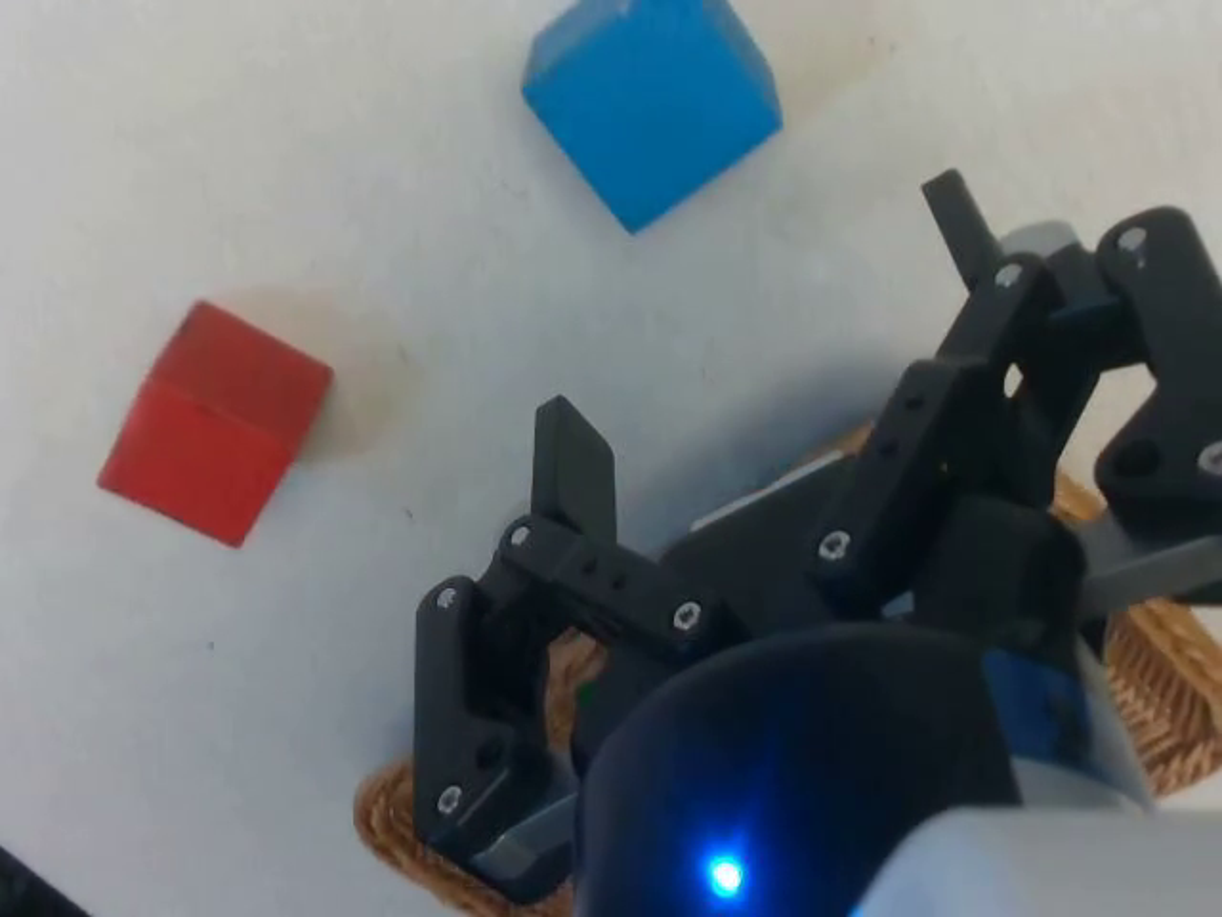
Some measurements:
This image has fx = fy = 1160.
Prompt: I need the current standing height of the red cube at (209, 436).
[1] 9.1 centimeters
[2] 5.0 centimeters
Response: 2

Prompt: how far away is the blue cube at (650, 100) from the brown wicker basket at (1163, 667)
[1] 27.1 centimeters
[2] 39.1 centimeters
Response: 1

